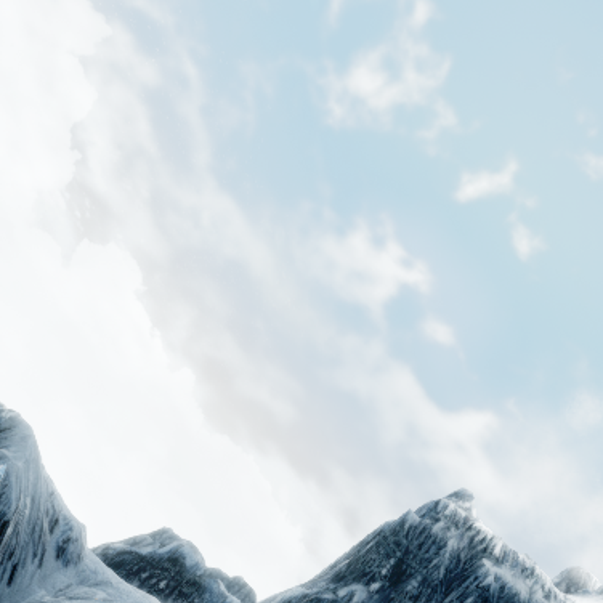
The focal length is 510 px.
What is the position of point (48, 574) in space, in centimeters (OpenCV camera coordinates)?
(-501, 555, 1122)

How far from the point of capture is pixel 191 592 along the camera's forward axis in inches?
764

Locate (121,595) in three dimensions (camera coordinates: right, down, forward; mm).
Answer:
(-4067, 6853, 12689)

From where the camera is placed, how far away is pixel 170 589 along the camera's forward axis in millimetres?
19268

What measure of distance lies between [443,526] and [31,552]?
1959cm

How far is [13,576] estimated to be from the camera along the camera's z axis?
973 cm

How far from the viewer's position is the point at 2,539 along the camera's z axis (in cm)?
900

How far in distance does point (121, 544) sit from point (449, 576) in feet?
44.6

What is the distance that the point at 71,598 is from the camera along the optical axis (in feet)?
33.3

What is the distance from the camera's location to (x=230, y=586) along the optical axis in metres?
41.9

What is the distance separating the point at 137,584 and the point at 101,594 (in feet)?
29.0

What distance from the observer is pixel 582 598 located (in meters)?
23.8

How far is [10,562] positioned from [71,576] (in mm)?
2634

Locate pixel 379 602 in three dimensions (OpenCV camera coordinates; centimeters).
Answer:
(329, 1191, 2048)

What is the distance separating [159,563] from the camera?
64.9 feet

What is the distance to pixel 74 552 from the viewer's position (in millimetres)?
12237

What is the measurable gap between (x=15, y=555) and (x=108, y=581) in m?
3.99
